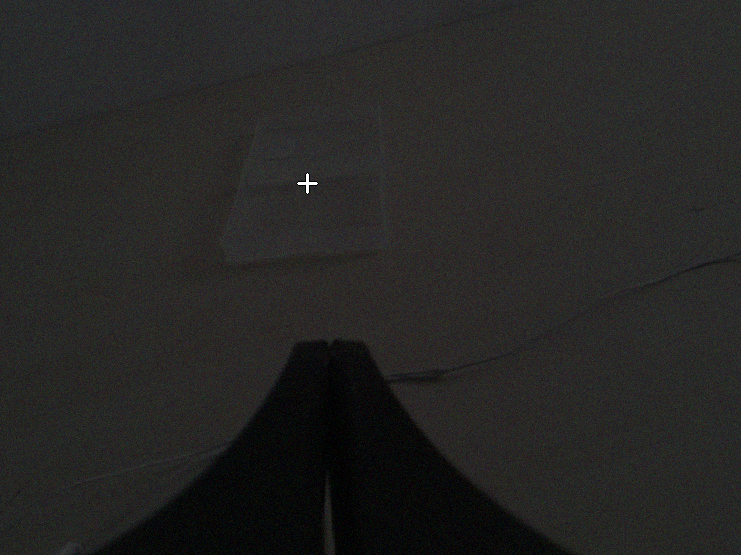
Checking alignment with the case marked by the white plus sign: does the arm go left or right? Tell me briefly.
left
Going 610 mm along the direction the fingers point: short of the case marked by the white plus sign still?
No.
